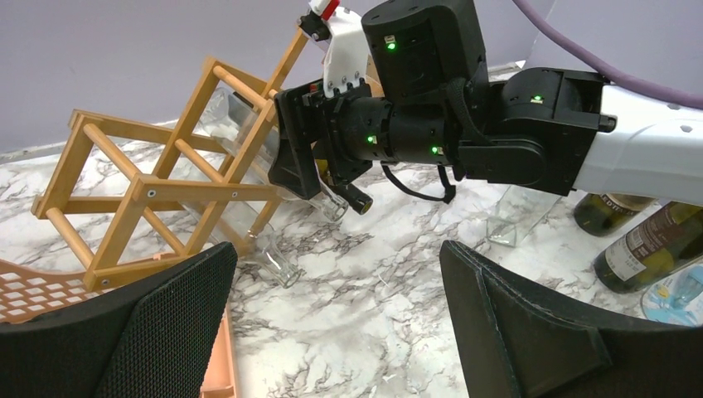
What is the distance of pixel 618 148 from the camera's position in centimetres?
20.6

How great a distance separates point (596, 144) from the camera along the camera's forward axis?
0.209 metres

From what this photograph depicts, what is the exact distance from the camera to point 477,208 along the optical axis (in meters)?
0.631

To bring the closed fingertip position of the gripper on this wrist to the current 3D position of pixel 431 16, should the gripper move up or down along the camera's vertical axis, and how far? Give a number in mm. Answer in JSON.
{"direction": "up", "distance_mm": 127}

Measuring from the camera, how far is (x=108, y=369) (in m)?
0.071

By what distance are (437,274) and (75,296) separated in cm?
49.1

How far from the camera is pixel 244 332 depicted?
1.557 ft

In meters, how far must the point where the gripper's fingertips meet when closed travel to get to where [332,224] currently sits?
0.437

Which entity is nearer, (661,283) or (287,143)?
(287,143)

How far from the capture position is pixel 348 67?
0.309 metres

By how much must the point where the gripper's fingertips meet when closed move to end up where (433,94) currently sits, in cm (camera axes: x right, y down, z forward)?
(5.9, -9.1, 8.9)

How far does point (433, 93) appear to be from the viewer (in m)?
0.237

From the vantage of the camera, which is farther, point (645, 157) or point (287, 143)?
point (287, 143)

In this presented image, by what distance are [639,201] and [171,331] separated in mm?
645

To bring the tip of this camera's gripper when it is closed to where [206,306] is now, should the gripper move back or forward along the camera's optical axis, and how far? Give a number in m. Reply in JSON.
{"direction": "back", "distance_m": 0.031}

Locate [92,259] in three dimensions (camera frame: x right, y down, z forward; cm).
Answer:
(-24.8, 5.3, 33.6)

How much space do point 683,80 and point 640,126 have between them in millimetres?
636

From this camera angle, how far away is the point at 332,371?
457 mm

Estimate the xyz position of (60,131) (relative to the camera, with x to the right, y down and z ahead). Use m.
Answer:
(-0.522, -0.128, 0.629)

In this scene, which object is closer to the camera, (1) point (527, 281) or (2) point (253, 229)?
(1) point (527, 281)

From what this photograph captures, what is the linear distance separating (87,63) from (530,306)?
2.328ft

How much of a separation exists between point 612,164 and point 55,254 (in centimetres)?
66.9

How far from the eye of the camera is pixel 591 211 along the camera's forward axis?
0.598m

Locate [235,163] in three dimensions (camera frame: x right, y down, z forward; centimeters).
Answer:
(-13.3, -4.4, 40.1)

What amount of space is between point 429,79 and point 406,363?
0.377 metres

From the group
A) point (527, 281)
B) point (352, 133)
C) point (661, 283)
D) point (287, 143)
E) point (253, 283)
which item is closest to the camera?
point (527, 281)

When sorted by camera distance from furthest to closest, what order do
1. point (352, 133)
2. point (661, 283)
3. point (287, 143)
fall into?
point (661, 283)
point (287, 143)
point (352, 133)
